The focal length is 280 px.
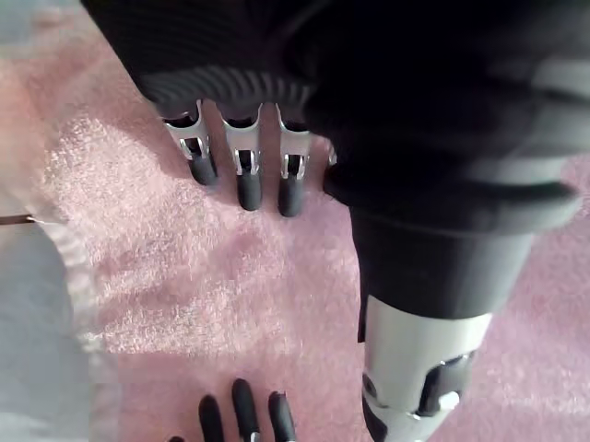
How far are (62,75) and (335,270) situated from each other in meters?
0.20

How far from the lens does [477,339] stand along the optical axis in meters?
0.08

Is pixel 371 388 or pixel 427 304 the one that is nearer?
pixel 427 304

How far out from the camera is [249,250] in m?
0.18

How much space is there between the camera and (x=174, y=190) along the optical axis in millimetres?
177

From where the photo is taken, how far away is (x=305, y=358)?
17.6cm

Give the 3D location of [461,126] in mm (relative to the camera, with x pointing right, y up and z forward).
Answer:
(26, 17, 46)

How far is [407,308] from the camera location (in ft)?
0.25

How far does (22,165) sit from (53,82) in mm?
55

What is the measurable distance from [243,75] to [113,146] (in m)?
0.14

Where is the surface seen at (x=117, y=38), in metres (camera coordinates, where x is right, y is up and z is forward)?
(-0.046, 0.047, 0.068)

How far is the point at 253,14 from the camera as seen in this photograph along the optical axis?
0.173 ft

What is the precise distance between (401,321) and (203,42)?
3.41 inches

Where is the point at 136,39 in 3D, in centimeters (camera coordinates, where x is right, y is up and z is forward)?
(-4.0, 4.6, 6.7)

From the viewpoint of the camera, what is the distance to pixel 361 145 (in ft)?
0.20

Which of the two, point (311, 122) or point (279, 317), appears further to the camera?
point (279, 317)

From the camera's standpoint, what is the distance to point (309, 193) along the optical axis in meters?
0.17

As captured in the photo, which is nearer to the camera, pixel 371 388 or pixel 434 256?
pixel 434 256

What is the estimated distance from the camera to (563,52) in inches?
1.61

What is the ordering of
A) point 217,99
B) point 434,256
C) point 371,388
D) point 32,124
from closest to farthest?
point 434,256 → point 217,99 → point 371,388 → point 32,124

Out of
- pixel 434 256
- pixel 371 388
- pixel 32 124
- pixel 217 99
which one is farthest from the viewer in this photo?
pixel 32 124

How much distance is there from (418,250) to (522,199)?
21 millimetres

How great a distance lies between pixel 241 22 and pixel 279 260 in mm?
139
